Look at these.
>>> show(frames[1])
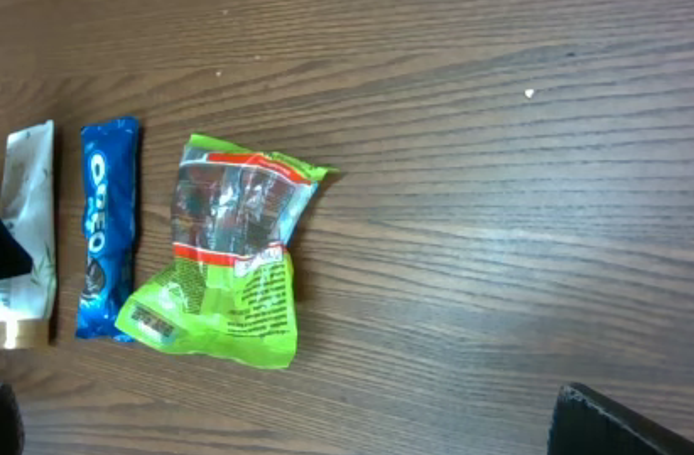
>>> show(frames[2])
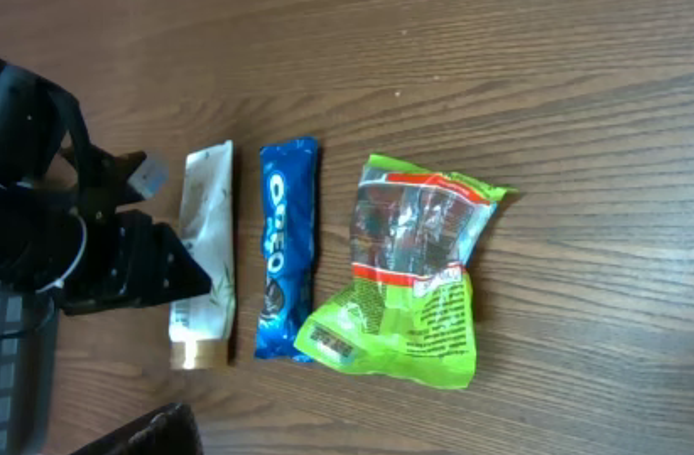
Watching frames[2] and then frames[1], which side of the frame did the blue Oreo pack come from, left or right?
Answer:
Right
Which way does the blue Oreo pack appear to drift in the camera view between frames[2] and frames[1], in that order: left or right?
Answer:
Left
